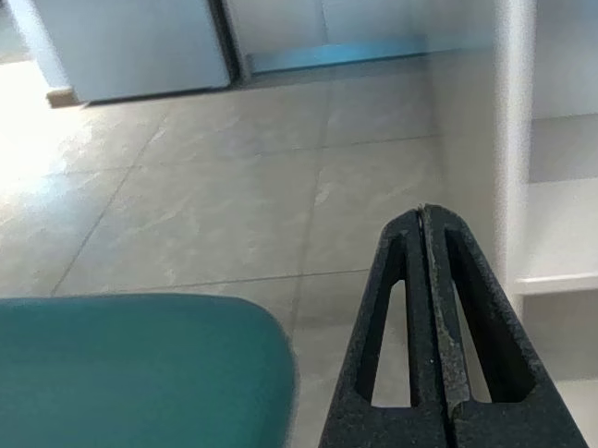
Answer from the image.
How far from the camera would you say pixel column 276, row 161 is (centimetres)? 181.8 centimetres from the camera.
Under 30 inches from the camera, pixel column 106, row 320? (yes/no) Yes.
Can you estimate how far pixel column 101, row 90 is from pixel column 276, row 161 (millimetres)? The distance is about 973 millimetres.
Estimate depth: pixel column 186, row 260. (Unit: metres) 1.504 metres or so.
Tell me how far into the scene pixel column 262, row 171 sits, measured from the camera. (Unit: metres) 1.782 metres from the camera.
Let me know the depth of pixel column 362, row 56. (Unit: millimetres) Close to 2302 millimetres.
